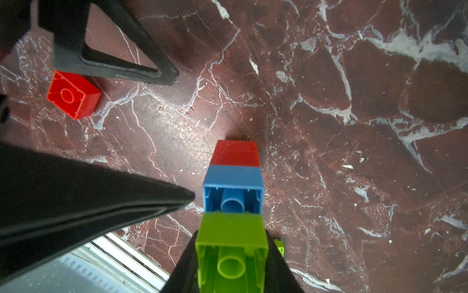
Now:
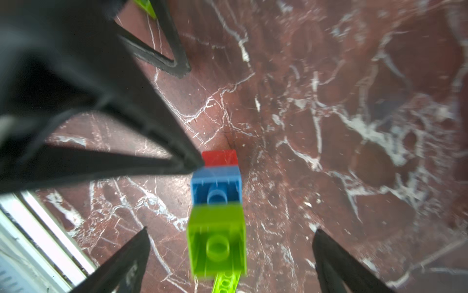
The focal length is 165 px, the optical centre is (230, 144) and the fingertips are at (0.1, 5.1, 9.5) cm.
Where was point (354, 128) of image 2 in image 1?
[397, 51]
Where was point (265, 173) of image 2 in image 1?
[284, 143]
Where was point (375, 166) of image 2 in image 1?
[442, 93]
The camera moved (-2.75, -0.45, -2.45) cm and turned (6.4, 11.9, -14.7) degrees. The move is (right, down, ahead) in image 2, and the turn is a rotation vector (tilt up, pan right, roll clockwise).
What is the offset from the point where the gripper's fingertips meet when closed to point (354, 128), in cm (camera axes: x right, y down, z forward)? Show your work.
In image 1: (397, 51)
Lens distortion: small, but non-square pixels can throw off triangulation
Depth by eye ≈ 20.0 cm
Right of the camera ≈ 15.1 cm
Down from the camera ≈ -1.8 cm
From the fingertips = (right, down, depth) − fingertips = (15.1, -1.8, 20.0) − (0.1, 5.1, 9.5) = (15.0, -6.9, 10.5) cm
Would closing now pinch that exact spot? no
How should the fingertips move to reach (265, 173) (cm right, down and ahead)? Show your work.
In image 1: (284, 143)
Lens distortion: small
Corrected for the turn = (284, 143) rotated by (-6.4, -11.9, 14.7) degrees = (245, 170)
Shift in x = 245 − 265 = -20 px
Pixels from centre = 245 − 230 = 15 px
Depth = (focal length × move right − pixels from centre × move ahead) ÷ shift = (165 × (-2.75) − 15 × (-2.45)) ÷ (-20) = (-453.75 − (-36.75)) ÷ (-20) = -417 ÷ (-20) = 20.9 cm
Right of the camera ≈ 4.5 cm
Down from the camera ≈ 3.5 cm
From the fingertips = (right, down, depth) − fingertips = (4.5, 3.5, 20.9) − (0.1, 5.1, 9.5) = (4.4, -1.6, 11.4) cm
Would closing now pinch that exact spot? no
